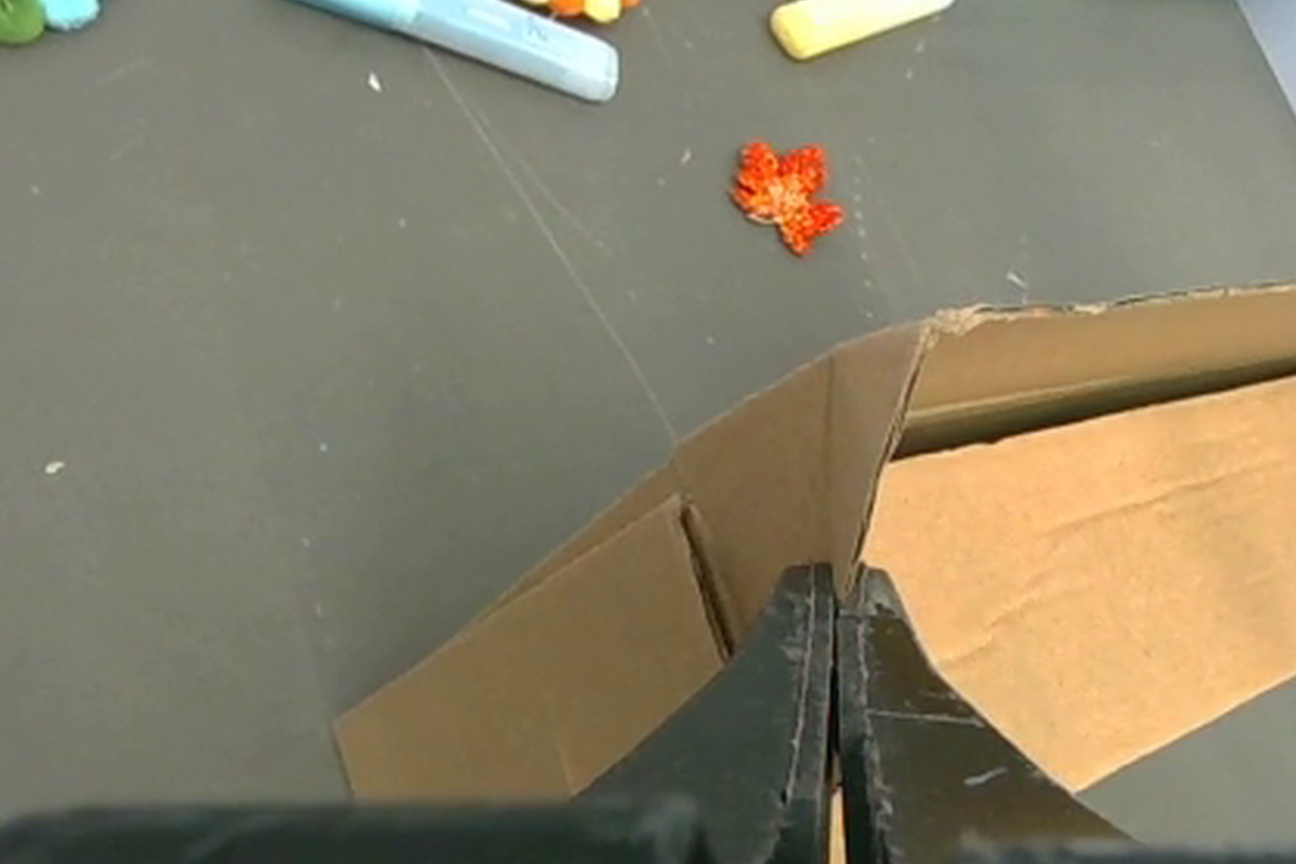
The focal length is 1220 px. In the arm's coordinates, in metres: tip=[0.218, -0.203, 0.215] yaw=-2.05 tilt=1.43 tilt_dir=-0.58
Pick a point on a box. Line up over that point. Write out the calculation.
Box: at (1135, 511)
Going straight down, the gripper lands at: (590, 745)
Offset right in the image ~ 0.079 m
Offset up in the image ~ 0.043 m
Image right, in the arm's axes = (cos(yaw), sin(yaw)) = (cos(-2.05), sin(-2.05)) = (-0.461, -0.887)
Image up, in the arm's axes = (-sin(yaw), cos(yaw)) = (0.887, -0.461)
Move = offset right * image right + offset up * image up = 0.079 * (-0.461, -0.887) + 0.043 * (0.887, -0.461) = (0.002, -0.090) m
Target = tip + move = (0.218, -0.203) + (0.002, -0.090) = (0.220, -0.293) m
Length of the move = sqrt(0.002**2 + (-0.090)**2) = 0.090 m
Lined up before moving (within 0.02 m)? 0.090 >= 0.02, so no
